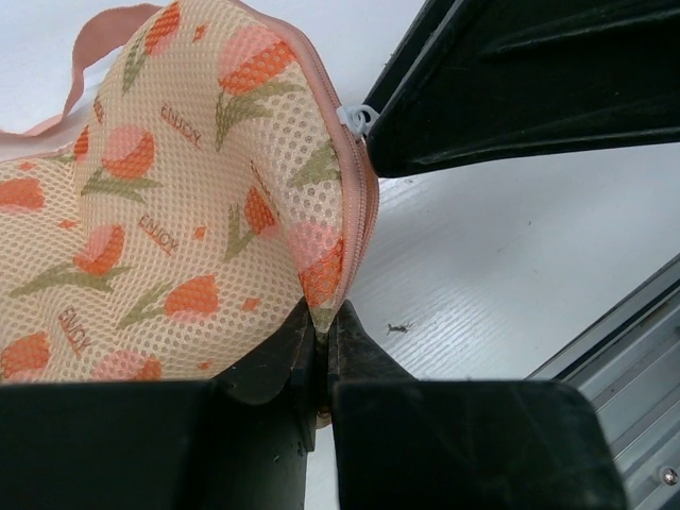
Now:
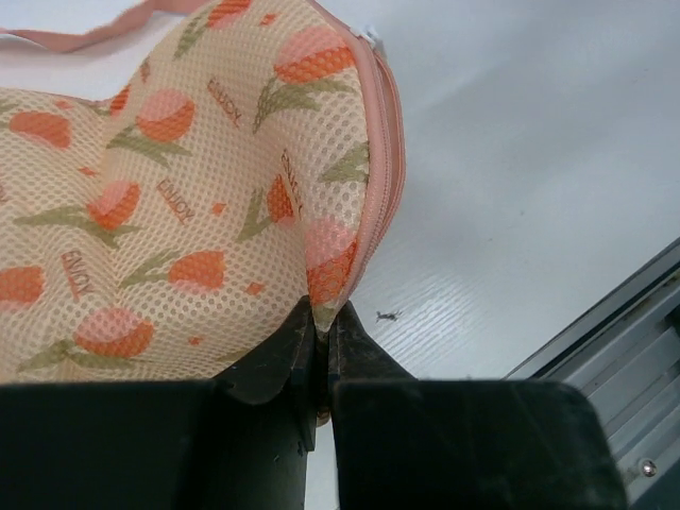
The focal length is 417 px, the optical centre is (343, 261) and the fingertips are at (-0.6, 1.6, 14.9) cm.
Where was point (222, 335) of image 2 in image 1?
[229, 355]
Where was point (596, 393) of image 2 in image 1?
[613, 400]
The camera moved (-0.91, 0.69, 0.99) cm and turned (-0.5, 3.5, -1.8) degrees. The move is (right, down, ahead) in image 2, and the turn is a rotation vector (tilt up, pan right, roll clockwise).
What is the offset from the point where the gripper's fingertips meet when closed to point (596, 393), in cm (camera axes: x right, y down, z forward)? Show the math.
Match in image 1: (613, 400)
Lens distortion: small
Without the rotation = (613, 400) rotated by (0.5, -3.5, 1.8) degrees = (573, 399)
Disparity in x = 573 - 596 = -23 px
Pixels from centre = 573 - 343 = 230 px
Depth = (focal length * move right - pixels from centre * move ahead) / disparity = (417 * (-0.91) - 230 * 0.99) / (-23) = (-379.47 - 227.7) / (-23) = -607.17 / (-23) = 26.4 cm
Right of the camera ≈ 16.3 cm
Down from the camera ≈ 8.5 cm
From the fingertips = (right, down, depth) - fingertips = (16.3, 8.5, 26.4) - (-0.6, 1.6, 14.9) = (16.9, 6.9, 11.5) cm
Between the fingers? no
